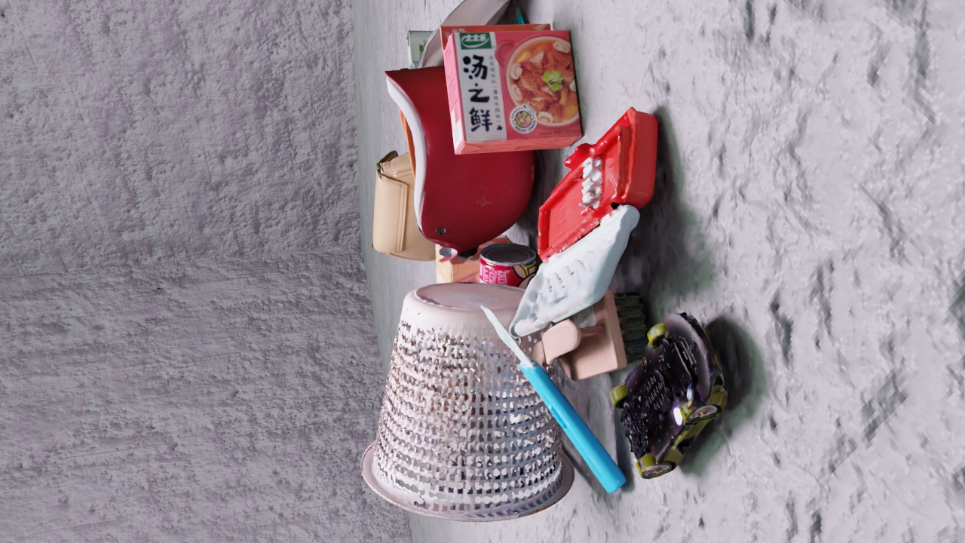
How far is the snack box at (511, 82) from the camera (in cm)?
64.3
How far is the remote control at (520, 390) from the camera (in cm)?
87.8
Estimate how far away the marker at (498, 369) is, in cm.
92.0
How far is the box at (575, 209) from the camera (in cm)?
56.4
